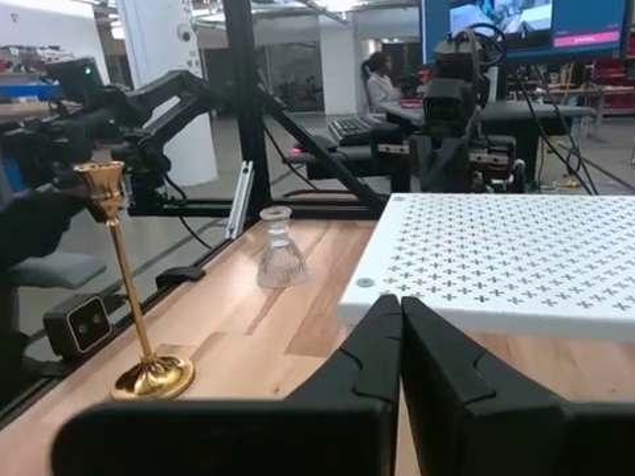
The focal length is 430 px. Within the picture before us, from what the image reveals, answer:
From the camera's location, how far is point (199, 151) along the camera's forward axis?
3689 millimetres

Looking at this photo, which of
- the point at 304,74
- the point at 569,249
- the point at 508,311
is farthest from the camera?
the point at 304,74

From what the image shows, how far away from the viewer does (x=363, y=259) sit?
0.870 ft

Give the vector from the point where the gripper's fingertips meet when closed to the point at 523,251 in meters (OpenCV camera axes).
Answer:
(0.107, -0.011, 0.150)

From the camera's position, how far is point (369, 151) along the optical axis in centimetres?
104.9

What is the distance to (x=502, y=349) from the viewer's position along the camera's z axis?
382 mm

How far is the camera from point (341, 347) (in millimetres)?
74

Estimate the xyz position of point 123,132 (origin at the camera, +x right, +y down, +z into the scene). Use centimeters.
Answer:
(-34.7, -19.0, 81.7)

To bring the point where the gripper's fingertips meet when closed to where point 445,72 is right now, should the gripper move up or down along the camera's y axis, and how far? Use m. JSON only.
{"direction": "up", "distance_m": 0.233}

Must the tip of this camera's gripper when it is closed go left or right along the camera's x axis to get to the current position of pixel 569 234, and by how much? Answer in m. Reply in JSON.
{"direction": "right", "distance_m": 0.150}

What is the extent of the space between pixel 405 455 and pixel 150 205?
73.9cm

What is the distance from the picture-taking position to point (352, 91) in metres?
4.026

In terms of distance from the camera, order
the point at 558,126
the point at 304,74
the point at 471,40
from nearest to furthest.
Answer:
1. the point at 471,40
2. the point at 558,126
3. the point at 304,74

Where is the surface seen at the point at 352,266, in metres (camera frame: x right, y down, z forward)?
(0.049, 0.039, 0.585)

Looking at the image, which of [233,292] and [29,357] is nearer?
[29,357]

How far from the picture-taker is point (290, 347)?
16.56 inches

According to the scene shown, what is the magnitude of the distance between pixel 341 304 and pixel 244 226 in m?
0.573

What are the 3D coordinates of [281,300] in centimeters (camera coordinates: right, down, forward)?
(-4.1, 7.3, 50.9)

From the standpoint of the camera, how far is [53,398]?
383mm

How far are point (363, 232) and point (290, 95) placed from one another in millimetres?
3742

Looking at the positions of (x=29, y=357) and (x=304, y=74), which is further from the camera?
(x=304, y=74)

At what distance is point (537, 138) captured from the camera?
1.046m

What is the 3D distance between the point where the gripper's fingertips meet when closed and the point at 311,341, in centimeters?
33.1

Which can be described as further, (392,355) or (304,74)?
(304,74)

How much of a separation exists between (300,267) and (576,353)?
33.5cm

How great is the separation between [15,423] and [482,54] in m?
0.624

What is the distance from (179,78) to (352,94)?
3.363 metres
